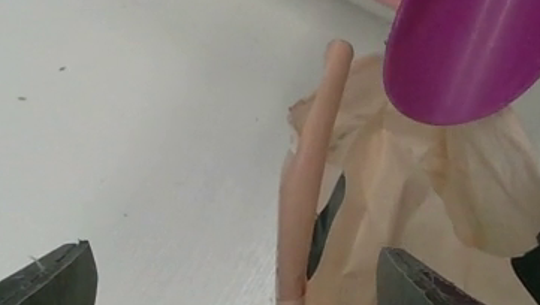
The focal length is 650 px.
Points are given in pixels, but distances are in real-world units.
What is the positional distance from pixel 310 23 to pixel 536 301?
29.7 centimetres

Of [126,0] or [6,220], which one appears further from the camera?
[126,0]

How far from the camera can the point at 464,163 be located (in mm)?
215

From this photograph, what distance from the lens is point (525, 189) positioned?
0.215 metres

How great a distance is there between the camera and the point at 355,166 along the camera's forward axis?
0.190 m

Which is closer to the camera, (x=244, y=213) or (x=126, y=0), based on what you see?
(x=244, y=213)

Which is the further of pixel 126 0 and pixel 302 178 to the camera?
pixel 126 0

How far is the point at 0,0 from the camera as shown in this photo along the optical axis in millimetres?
506

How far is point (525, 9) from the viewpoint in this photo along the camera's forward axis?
20.2 cm

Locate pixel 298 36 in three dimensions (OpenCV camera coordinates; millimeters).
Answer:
(20, -81, 462)

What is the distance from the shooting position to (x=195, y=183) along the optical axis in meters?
0.444

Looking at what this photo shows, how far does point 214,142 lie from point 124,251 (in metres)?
0.097

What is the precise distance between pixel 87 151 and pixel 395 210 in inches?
12.64

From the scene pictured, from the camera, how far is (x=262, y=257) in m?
0.423

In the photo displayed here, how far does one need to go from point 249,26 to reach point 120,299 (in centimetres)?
21.1

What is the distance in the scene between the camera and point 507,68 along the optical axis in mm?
209

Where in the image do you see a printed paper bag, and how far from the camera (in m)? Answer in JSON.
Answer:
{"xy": [392, 207], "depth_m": 0.187}

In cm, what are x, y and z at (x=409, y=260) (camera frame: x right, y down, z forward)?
(2.8, 2.2, 13.0)
